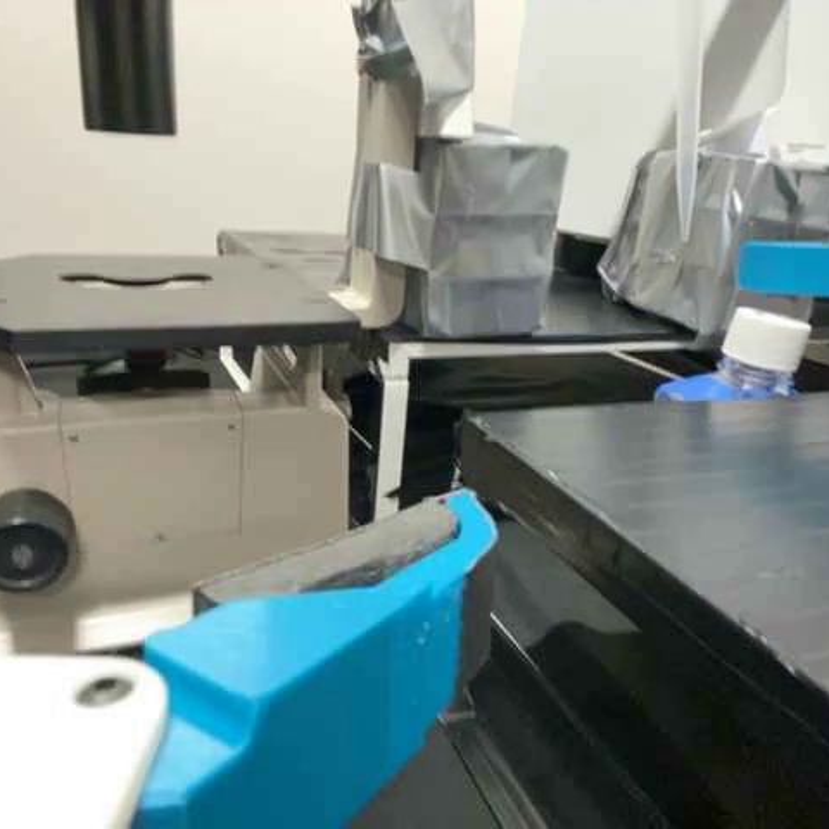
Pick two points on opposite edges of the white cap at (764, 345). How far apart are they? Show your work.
True size ≈ 3.0 cm
Opposite edges: (758, 367), (774, 314)
Size in pixels = √((774 - 758)² + (367 - 314)²) = 55 px
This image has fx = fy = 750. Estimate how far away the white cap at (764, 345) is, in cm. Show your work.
Depth = focal length × true size / size in pixels = 750 × 3.0 / 55 = 40.9 cm
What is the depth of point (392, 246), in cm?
42.2
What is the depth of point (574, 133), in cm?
70.5
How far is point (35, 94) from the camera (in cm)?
102.4
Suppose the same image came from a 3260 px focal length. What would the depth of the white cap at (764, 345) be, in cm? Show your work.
Depth = focal length × true size / size in pixels = 3260 × 3.0 / 55 = 177.8 cm
